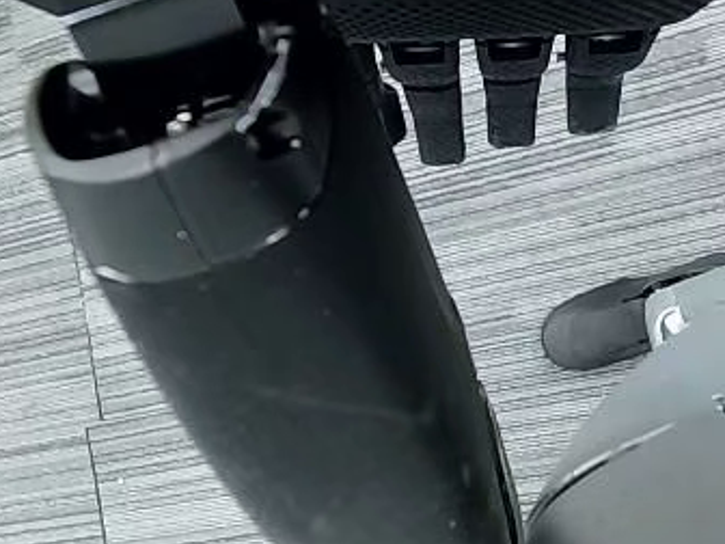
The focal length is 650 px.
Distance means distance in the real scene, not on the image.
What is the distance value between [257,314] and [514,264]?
550 millimetres

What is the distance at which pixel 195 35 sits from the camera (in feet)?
0.211

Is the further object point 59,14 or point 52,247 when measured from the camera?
point 52,247

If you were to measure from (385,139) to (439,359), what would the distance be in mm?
32

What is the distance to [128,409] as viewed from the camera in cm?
78.6

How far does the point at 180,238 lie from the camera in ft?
0.228

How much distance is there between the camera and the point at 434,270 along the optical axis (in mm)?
89

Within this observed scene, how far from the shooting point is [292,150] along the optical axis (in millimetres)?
66

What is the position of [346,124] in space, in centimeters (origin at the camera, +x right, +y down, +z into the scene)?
(-0.2, -1.6, 7.1)

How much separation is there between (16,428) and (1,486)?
0.245ft

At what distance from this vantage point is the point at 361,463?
9.3cm

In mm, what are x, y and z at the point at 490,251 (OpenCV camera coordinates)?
(123, -19, 609)

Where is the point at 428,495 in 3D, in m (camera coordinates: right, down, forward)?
(0.010, 0.033, 0.100)

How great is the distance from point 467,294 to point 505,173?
12.1 centimetres

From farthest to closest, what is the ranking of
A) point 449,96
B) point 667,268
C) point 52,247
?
point 52,247 → point 667,268 → point 449,96

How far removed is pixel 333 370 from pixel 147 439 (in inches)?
29.69

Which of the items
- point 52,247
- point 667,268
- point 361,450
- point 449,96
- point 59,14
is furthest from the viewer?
point 52,247

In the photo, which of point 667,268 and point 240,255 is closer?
point 240,255

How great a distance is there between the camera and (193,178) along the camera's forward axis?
2.56 inches

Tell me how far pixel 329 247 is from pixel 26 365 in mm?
855

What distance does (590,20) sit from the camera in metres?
0.072

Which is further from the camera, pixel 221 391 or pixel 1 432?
pixel 1 432

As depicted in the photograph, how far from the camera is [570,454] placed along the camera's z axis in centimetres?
15.5
